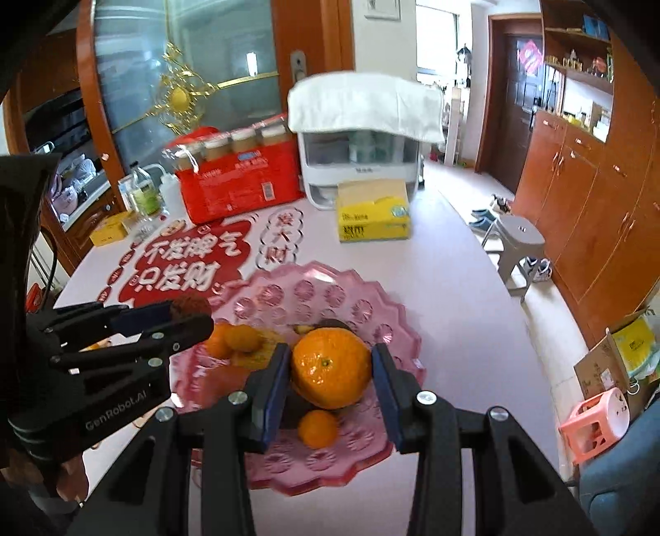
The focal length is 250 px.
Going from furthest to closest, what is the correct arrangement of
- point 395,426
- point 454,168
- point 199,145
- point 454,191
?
point 454,168 → point 454,191 → point 199,145 → point 395,426

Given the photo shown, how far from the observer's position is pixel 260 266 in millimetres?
437

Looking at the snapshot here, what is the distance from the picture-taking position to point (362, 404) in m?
0.243

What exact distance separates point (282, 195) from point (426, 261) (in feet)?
1.169

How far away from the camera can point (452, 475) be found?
0.044 meters

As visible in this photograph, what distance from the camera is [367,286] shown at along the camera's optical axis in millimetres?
304

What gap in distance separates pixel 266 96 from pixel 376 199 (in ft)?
1.405

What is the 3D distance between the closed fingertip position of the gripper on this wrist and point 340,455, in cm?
13.5

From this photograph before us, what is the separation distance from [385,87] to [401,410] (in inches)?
19.67

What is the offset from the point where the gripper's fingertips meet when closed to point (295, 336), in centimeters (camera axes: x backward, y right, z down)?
(-18.8, -4.6, 3.1)

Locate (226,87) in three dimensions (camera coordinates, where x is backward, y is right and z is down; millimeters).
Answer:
(-477, -277, -523)

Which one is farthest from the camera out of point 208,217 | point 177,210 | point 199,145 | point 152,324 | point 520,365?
point 177,210

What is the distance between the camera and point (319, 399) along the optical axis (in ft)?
0.343

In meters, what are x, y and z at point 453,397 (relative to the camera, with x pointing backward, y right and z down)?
(-0.260, 0.151, 0.140)

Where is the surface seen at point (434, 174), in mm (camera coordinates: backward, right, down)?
(-2339, 1102, -1161)

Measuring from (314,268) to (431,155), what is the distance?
3087 millimetres

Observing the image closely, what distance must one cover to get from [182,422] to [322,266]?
275 mm

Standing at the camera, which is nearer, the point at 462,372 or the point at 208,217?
the point at 462,372

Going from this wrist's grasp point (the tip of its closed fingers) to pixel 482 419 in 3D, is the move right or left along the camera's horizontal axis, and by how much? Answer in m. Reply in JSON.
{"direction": "right", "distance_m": 0.052}

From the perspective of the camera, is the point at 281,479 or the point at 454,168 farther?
the point at 454,168

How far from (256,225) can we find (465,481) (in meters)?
0.583

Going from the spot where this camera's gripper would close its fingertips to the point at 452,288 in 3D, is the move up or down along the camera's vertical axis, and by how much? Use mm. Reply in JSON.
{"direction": "up", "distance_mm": 29}

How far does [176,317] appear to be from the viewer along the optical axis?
6.14 inches

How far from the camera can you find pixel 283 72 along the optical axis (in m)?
0.451

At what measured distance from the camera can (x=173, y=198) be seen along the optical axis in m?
0.569

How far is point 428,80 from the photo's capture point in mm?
2056

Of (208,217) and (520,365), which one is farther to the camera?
(208,217)
